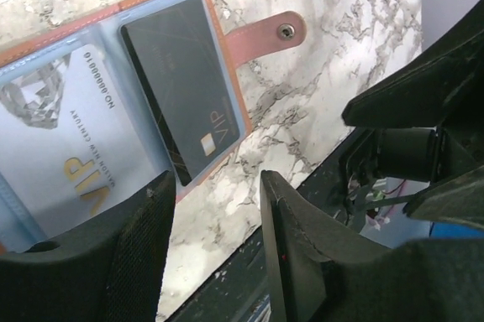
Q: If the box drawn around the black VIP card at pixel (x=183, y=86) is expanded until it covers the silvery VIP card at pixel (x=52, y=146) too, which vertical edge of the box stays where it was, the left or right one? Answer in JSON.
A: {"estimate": "right"}
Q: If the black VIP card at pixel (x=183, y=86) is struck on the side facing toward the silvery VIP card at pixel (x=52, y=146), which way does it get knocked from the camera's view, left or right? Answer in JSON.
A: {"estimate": "right"}
